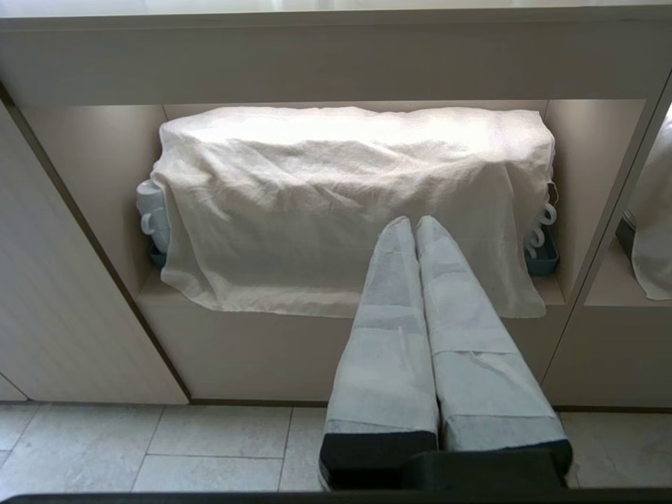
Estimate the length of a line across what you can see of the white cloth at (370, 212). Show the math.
Real span: about 68.0 cm
Opposite edges: (166, 211), (544, 213)
Apparent span = sqrt((544 - 166)^2 + (213 - 211)^2) = 378 px
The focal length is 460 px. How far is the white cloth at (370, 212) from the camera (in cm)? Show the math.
Distance from the camera = focal length * real span / apparent span = 460 * 68.0 / 378 = 82.8 cm
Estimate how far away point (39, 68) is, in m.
0.553
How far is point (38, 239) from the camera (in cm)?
74.2
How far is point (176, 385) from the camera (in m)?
1.044
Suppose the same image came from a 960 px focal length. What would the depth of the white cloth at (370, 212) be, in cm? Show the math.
Distance from the camera = focal length * real span / apparent span = 960 * 68.0 / 378 = 172.7 cm
